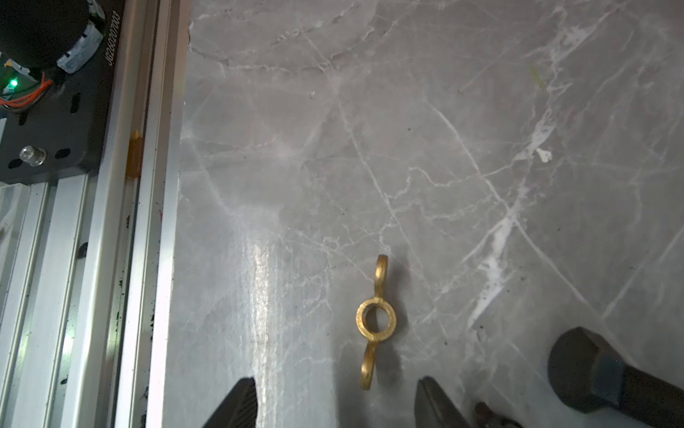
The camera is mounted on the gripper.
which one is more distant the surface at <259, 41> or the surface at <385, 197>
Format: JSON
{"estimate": "surface at <259, 41>"}
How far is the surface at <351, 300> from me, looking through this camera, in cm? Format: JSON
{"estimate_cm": 14.6}
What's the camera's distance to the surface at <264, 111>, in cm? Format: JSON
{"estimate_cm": 18.6}
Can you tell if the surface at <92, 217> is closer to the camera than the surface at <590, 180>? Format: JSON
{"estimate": false}
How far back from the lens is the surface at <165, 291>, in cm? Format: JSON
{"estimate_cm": 16.8}
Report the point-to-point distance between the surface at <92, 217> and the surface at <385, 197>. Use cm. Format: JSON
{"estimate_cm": 18.3}
